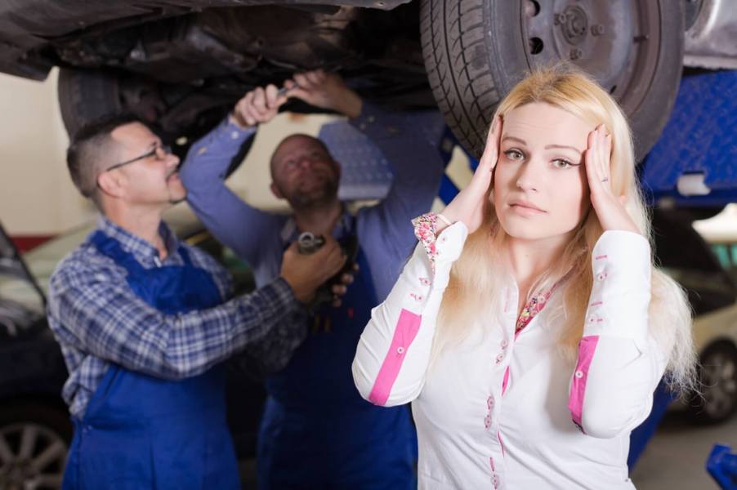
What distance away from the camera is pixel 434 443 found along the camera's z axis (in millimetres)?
1286

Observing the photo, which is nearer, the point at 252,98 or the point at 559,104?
the point at 559,104

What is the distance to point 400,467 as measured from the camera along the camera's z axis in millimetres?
2387

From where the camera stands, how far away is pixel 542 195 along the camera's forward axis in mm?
1200

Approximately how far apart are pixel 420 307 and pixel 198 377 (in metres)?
1.10

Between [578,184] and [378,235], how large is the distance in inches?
45.6

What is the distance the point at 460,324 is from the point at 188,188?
1206 millimetres

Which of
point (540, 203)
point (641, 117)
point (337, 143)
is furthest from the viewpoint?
point (337, 143)

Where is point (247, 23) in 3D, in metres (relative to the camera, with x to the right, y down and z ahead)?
(-0.29, -0.54, 1.98)

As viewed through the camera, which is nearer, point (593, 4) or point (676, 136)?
point (593, 4)

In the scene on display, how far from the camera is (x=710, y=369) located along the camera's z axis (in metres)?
4.54

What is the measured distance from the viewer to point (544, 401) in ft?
3.87

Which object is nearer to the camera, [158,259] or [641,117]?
[641,117]

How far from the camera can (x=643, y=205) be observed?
1355mm

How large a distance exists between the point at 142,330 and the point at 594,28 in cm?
122

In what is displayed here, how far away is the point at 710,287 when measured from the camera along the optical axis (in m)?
4.43

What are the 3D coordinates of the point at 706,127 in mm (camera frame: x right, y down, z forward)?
(857, -297, 2076)

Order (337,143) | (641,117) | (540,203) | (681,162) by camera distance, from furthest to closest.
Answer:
(337,143) → (681,162) → (641,117) → (540,203)

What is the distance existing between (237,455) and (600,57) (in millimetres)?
2567

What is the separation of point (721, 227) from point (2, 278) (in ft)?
21.0

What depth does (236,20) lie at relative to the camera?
6.50 ft

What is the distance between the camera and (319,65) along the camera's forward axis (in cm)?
210

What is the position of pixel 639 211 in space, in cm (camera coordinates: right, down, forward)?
(42, -5, 125)
